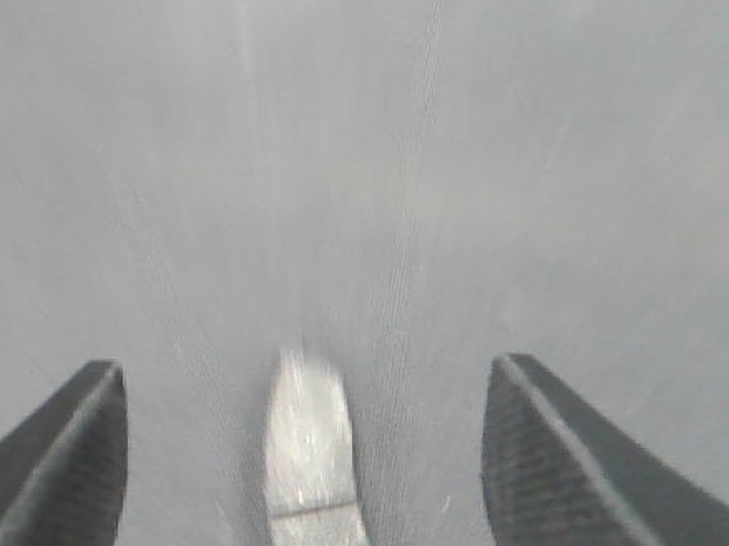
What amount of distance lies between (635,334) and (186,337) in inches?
7.41

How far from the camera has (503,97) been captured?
0.401 metres

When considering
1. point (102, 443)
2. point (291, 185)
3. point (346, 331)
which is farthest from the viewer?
point (291, 185)

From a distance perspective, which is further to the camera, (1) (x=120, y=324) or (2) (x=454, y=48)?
(2) (x=454, y=48)

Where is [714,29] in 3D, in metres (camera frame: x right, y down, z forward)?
(0.175, -0.123, 0.419)

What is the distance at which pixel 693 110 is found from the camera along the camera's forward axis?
0.399 meters

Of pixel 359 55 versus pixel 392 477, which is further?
pixel 359 55

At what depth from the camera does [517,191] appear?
0.381 meters

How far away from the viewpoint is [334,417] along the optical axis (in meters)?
0.331

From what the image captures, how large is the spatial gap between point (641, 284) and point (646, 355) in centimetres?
3.1

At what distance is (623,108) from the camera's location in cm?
39.9

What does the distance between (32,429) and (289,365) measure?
0.829 feet

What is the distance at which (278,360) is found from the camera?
348 millimetres

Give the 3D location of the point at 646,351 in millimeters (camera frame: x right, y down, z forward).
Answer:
(116, 31, 353)

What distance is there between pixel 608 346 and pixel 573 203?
67 mm

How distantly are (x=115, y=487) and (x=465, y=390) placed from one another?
0.245 m

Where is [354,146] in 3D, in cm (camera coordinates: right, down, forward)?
(-0.5, -6.0, 39.0)

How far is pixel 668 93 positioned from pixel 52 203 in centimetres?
29.8

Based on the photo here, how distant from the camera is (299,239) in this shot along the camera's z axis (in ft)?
1.213

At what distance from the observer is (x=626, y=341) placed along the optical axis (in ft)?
1.163

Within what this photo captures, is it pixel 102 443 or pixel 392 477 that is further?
pixel 392 477

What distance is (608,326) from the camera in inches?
14.04

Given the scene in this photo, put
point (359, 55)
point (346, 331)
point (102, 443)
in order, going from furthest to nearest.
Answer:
point (359, 55) > point (346, 331) > point (102, 443)
